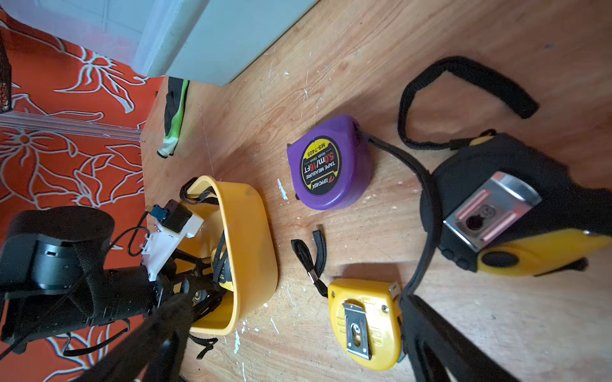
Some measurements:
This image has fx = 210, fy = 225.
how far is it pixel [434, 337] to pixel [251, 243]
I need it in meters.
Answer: 0.184 meters
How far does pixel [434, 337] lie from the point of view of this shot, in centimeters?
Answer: 7.9 centimeters
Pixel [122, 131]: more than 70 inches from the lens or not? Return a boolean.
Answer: false
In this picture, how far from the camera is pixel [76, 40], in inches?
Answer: 8.6 inches
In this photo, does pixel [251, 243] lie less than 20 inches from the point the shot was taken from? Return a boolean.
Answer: true
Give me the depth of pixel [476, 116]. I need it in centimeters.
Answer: 13.1 centimeters
